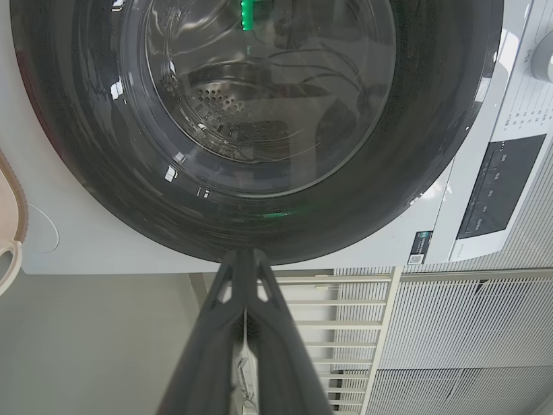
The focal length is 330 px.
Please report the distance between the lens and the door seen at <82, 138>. 38.4 cm
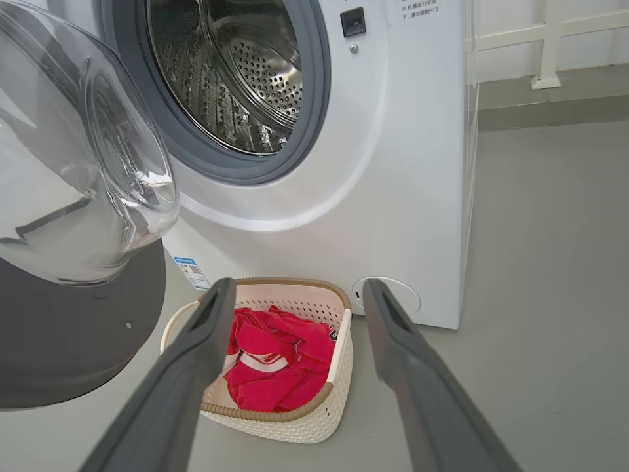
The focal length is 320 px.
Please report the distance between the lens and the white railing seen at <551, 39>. 103.3 cm
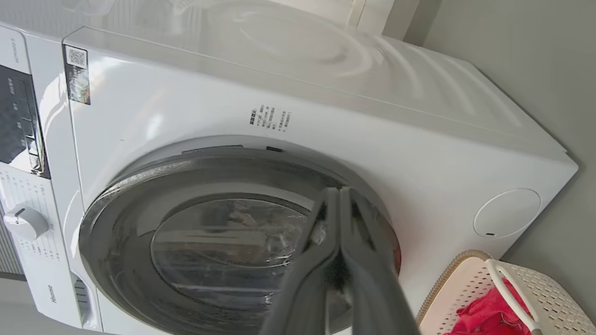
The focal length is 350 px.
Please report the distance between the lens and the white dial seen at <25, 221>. 52.6 cm
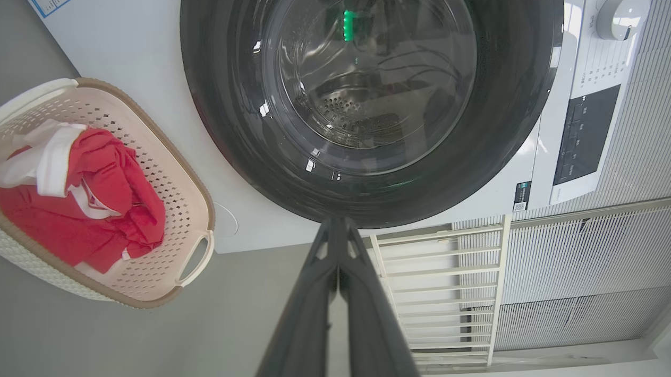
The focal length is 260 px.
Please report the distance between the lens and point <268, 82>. 43.9 cm
